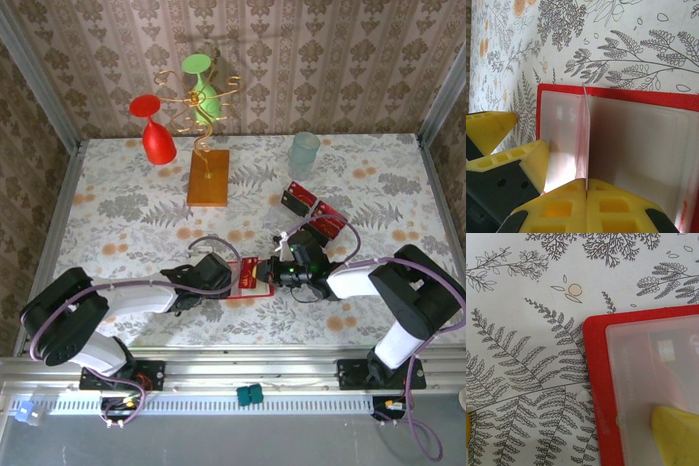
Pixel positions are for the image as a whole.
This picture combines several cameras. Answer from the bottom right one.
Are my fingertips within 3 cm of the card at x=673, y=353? Nope
